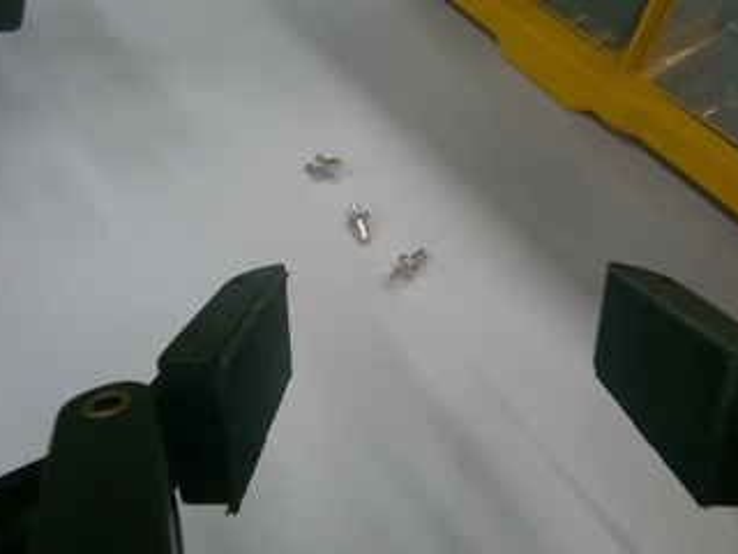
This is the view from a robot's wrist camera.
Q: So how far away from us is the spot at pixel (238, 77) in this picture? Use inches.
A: 9.8 inches
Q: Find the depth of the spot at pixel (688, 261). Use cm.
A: 18.7 centimetres
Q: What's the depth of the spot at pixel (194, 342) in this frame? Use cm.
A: 7.2 centimetres
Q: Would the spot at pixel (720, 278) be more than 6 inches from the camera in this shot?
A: yes
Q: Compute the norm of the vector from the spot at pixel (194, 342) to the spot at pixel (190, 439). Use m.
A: 0.013 metres
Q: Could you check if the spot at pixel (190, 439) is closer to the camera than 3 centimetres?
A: no
